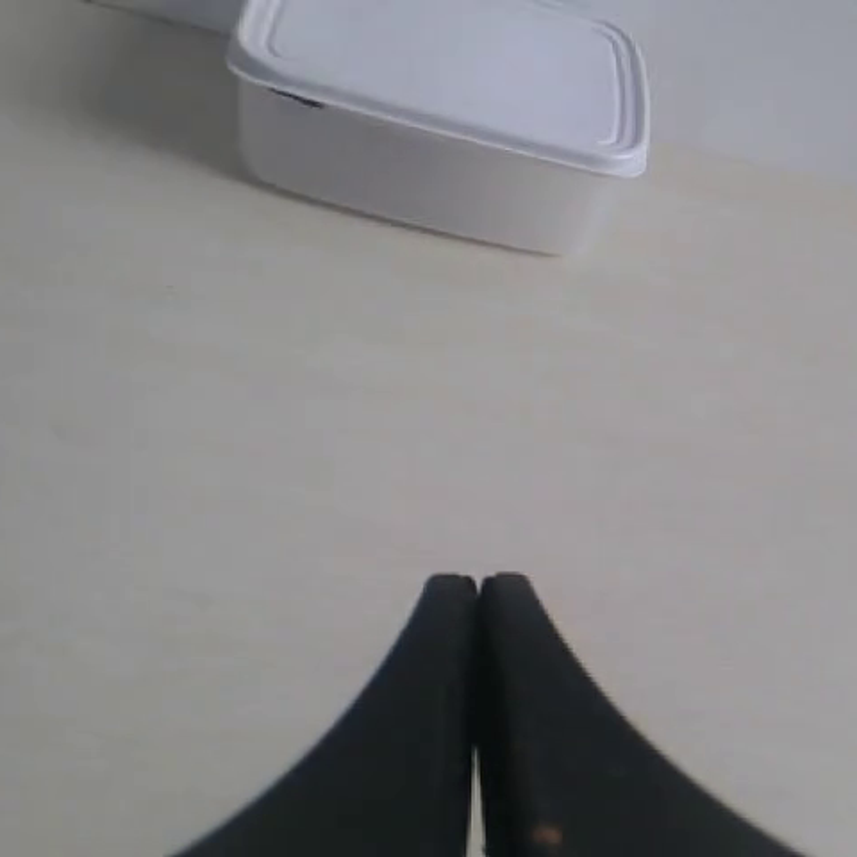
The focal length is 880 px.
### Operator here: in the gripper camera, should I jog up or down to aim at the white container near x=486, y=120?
Up.

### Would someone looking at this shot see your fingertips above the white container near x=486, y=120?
No.

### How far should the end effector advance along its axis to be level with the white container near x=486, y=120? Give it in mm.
Approx. 299mm.

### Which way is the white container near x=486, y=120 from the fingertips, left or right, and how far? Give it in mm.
Right: 9mm.

